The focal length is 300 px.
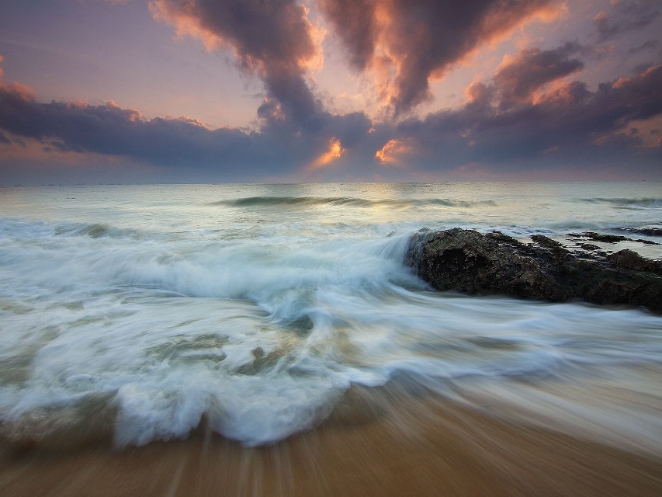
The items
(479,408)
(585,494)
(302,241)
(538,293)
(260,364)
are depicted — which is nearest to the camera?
(585,494)

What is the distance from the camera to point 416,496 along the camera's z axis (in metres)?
1.40

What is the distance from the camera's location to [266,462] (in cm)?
158

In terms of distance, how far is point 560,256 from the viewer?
4.76 meters

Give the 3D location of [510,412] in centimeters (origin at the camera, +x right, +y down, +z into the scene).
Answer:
(119, 110, 205)

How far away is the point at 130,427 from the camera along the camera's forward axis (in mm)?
1757

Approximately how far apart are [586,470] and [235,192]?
53.7m

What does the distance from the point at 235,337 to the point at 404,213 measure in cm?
1509

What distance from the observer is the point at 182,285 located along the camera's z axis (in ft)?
16.4

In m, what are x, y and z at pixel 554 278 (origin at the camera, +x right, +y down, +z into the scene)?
(3.18, 0.43, 4.40)

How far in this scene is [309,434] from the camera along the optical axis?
5.80 ft

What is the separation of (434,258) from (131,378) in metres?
4.30

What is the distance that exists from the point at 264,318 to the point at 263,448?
214cm

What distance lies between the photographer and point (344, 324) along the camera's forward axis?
3.62 m

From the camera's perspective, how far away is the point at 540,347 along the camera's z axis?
2.98 meters

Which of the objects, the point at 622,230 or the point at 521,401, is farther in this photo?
the point at 622,230

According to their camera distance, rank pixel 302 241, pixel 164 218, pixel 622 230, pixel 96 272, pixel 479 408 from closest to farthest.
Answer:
pixel 479 408
pixel 96 272
pixel 302 241
pixel 622 230
pixel 164 218

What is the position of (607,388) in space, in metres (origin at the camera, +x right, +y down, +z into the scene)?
(2.11, 1.08, 2.38)

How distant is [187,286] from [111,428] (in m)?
3.45

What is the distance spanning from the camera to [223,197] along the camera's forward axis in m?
34.1

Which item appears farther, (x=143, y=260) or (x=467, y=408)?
(x=143, y=260)

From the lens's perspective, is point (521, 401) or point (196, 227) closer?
point (521, 401)

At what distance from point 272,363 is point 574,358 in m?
2.75
